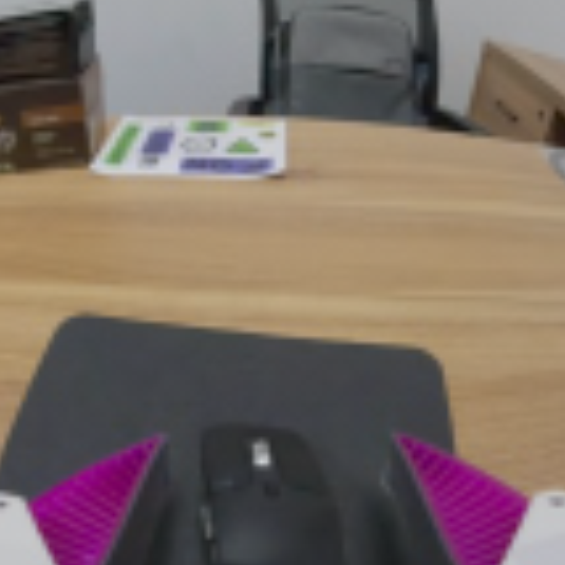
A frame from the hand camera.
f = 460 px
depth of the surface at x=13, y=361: 26 centimetres.
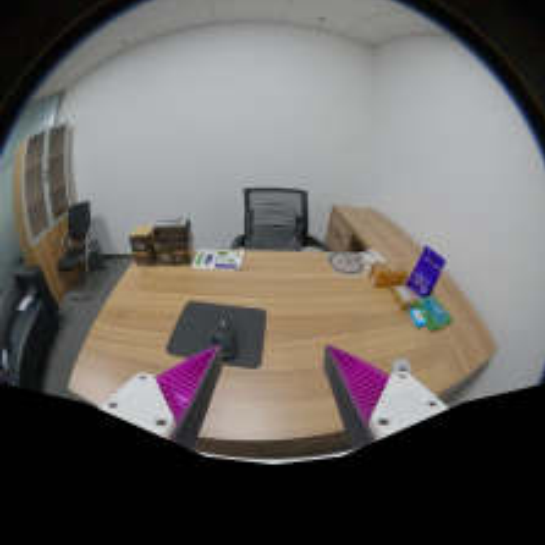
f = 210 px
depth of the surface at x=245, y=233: 132 centimetres.
